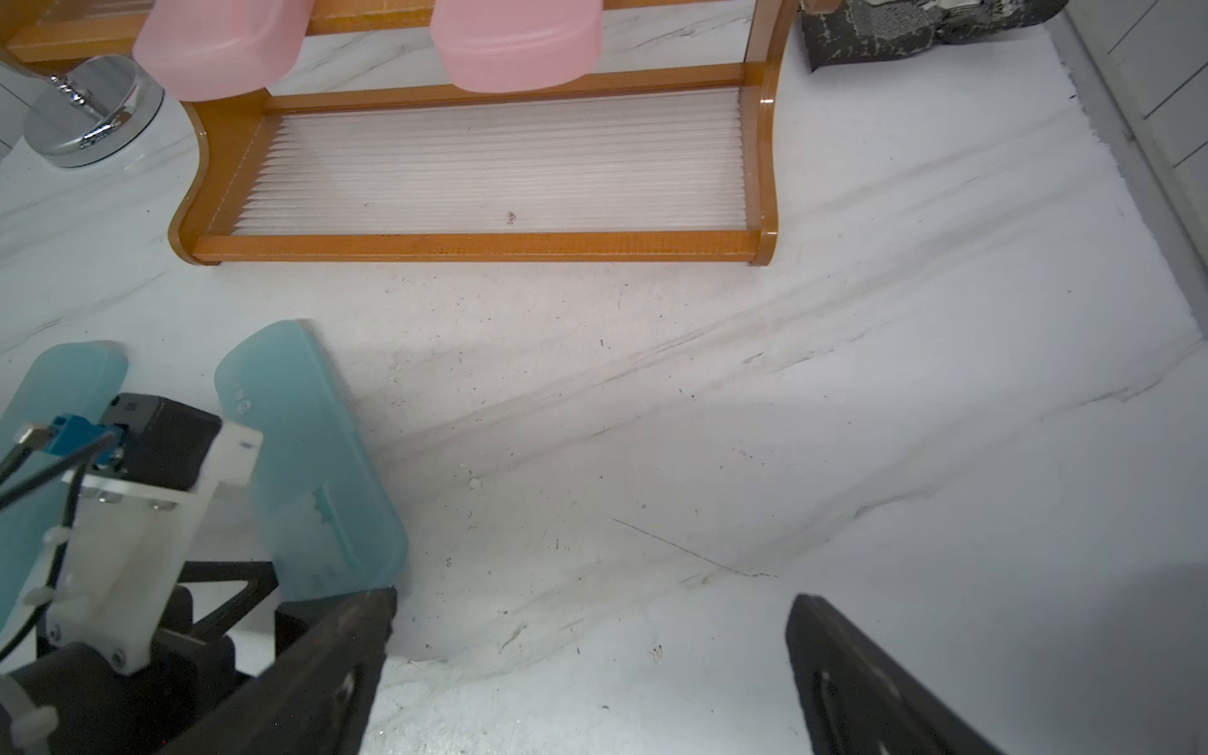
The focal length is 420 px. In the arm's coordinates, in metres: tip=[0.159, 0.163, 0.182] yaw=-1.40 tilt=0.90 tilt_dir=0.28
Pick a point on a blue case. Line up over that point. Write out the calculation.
Blue case: pixel (324, 509)
Going straight down, the gripper lands at: (631, 597)
Offset right in the image ≈ -0.197 m
Offset up in the image ≈ 0.047 m
Image right, in the arm's axes = (cos(yaw), sin(yaw)) = (cos(-1.40), sin(-1.40)) = (0.170, -0.985)
Image up, in the arm's axes = (-sin(yaw), cos(yaw)) = (0.985, 0.170)
Move = offset right × image right + offset up × image up = -0.197 × (0.170, -0.985) + 0.047 × (0.985, 0.170) = (0.013, 0.202) m
New position = tip + move = (0.159, 0.163) + (0.013, 0.202) = (0.172, 0.365) m
Distance to move = √(0.013² + 0.202²) = 0.202 m
Lined up already (within 0.02 m)? 0.202 ≥ 0.02, so no
